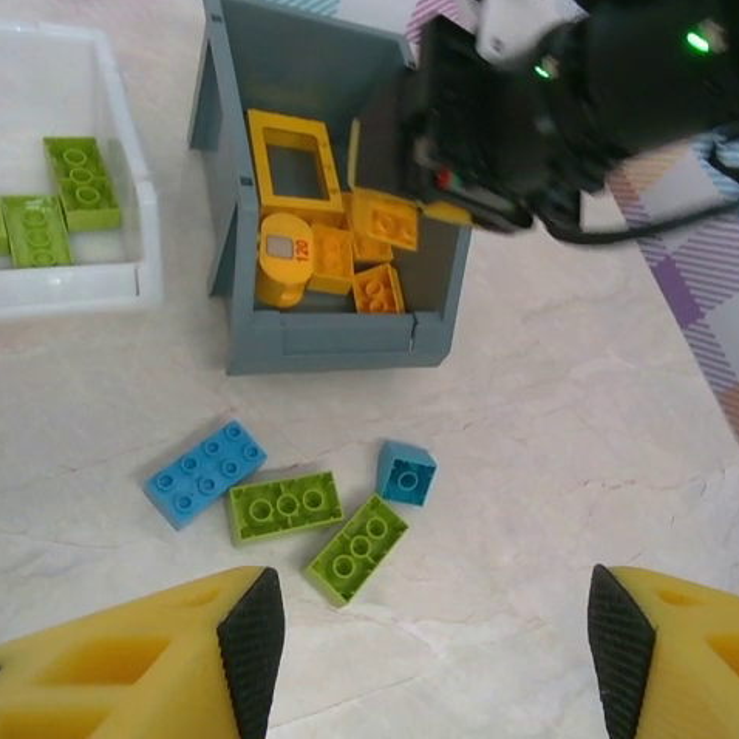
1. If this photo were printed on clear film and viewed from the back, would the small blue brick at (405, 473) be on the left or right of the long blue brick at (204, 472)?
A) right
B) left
B
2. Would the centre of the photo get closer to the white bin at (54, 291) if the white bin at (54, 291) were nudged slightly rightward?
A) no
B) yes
B
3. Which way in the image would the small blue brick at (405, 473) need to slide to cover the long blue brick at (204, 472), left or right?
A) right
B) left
B
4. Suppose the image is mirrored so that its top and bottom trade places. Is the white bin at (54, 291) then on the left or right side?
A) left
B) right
A
